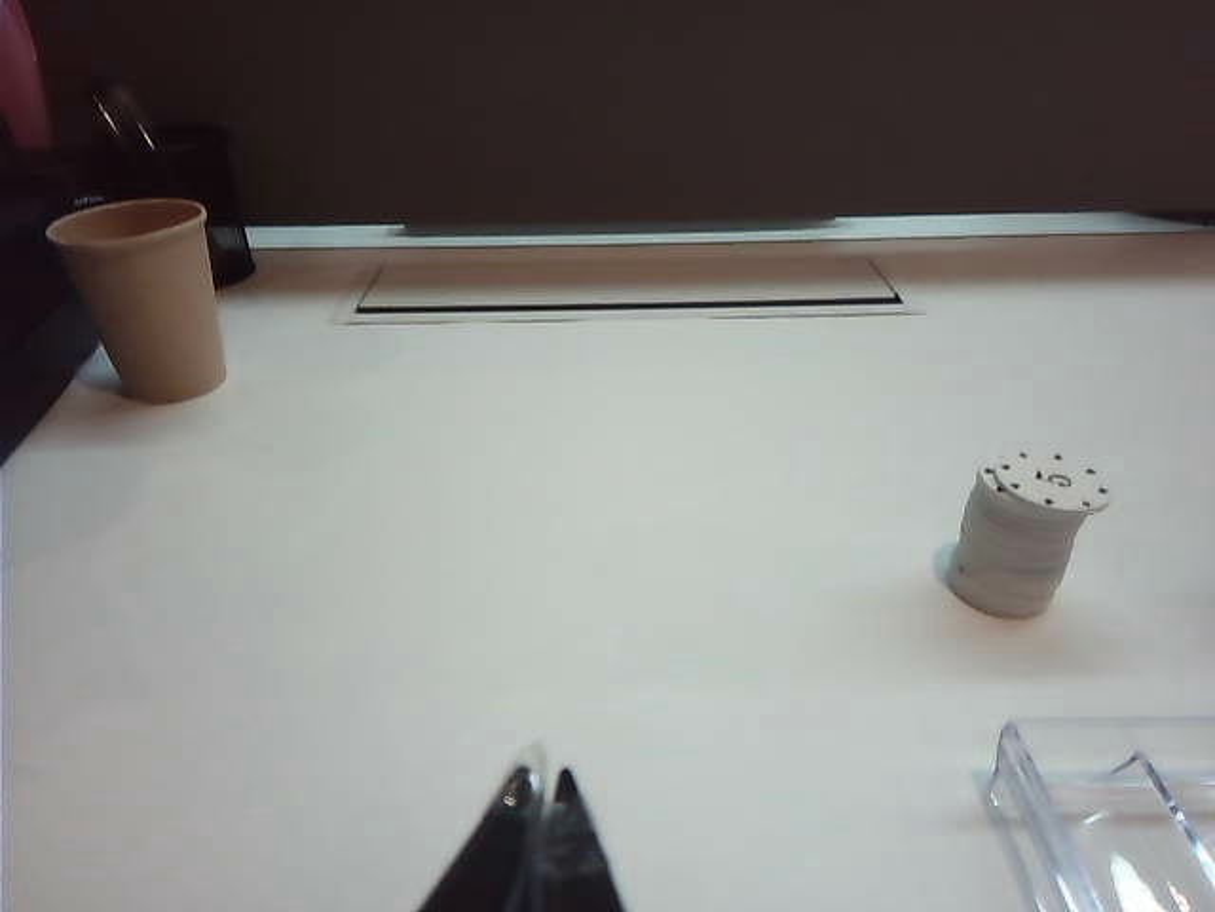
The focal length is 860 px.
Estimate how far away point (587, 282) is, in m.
0.632
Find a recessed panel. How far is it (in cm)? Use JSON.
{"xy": [627, 285], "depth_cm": 62.3}
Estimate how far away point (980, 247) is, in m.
0.684
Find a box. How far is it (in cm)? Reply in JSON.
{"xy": [1111, 819], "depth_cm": 25.0}
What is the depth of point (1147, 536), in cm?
36.6
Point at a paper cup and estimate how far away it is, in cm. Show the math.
Pixel: (139, 297)
Edges: (123, 202), (150, 404)
Size in the image = √((150 − 123)² + (404 − 202)²) = 204 px
True size ≈ 11.3 cm
Distance from the camera = focal length × true size ÷ size in the image = 860 × 11.3 ÷ 204 = 47.6 cm
